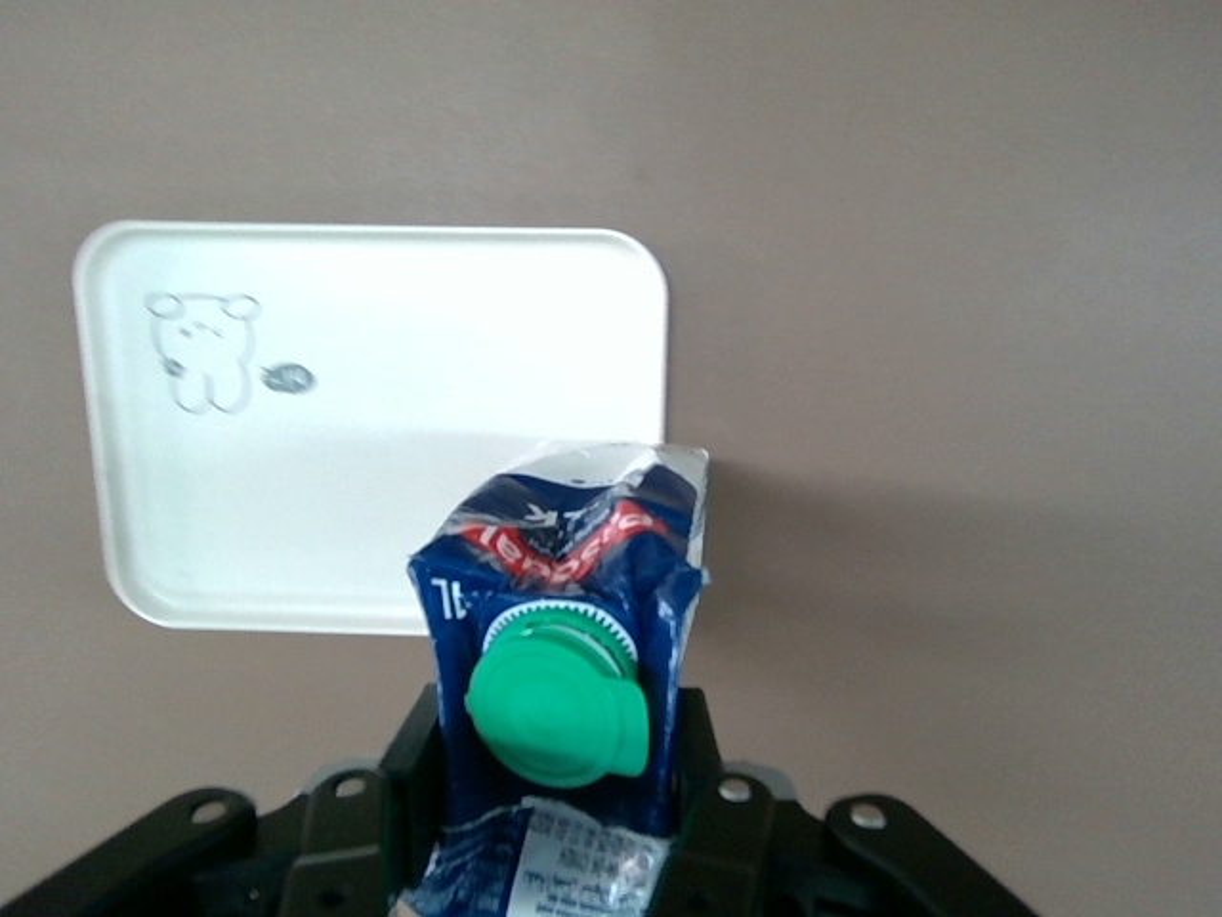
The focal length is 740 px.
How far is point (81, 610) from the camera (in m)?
0.433
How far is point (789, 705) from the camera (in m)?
0.433
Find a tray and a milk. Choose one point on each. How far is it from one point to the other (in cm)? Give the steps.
Tray: at (380, 499), depth ≈ 41.7 cm
Milk: at (562, 652), depth ≈ 12.5 cm
Offset in the image plane ≈ 12.4 cm
Depth offset = 41.7 − 12.5 = 29.2 cm
Distance = √(offset in the image plane² + depth offset²) = √(12.4² + 29.2²) = 31.7 cm
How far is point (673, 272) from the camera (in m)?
0.391
